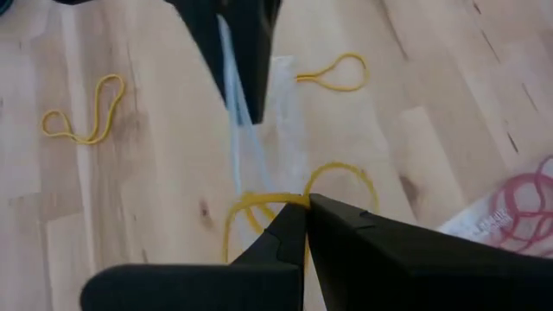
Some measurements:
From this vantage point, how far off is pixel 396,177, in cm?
25 cm

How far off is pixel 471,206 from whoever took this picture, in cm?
24 cm

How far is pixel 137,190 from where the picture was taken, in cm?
28 cm

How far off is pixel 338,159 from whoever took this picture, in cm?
26 cm

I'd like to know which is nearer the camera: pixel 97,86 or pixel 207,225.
Pixel 207,225

